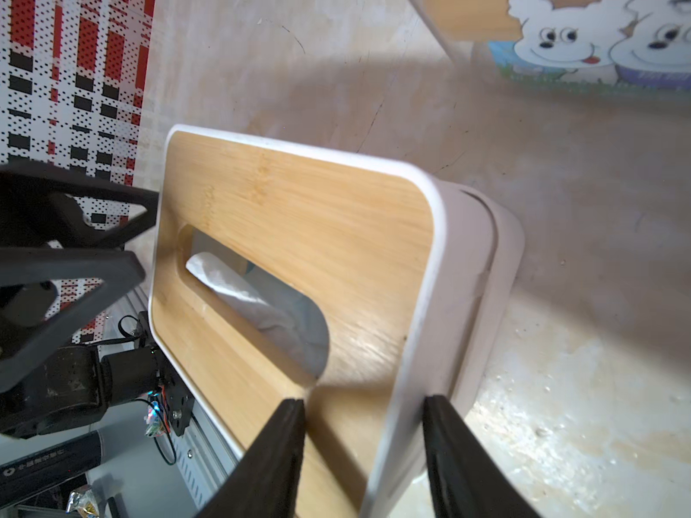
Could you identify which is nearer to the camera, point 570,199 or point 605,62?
point 605,62

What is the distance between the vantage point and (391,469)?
0.090 meters

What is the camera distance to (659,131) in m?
0.115

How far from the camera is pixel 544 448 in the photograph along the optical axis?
14.3 cm

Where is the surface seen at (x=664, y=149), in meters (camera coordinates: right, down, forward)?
(0.135, -0.043, 0.114)

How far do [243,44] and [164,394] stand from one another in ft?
1.417

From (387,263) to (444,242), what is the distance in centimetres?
1.7

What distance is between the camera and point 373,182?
0.086 metres

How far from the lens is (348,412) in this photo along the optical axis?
93mm

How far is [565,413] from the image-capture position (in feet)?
0.452

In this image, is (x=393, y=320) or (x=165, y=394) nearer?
(x=393, y=320)

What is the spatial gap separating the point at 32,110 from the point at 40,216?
0.475m

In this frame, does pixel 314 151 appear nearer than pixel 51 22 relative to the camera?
Yes

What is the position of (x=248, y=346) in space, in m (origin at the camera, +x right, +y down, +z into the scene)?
(-0.042, 0.035, 0.129)

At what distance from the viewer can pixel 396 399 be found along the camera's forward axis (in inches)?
3.23

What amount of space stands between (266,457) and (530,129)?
175 millimetres

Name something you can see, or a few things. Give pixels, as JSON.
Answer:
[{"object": "tissue paper", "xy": [256, 304]}]

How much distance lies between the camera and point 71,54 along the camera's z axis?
19.24 inches
